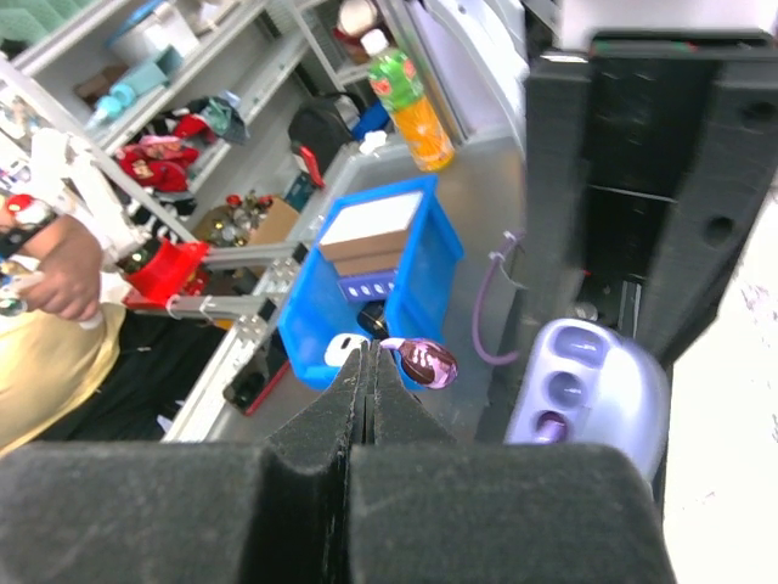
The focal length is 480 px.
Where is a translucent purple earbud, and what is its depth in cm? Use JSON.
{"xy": [428, 361], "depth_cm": 14.1}
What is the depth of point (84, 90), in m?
1.87
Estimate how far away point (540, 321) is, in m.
0.17
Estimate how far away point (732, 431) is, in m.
0.36
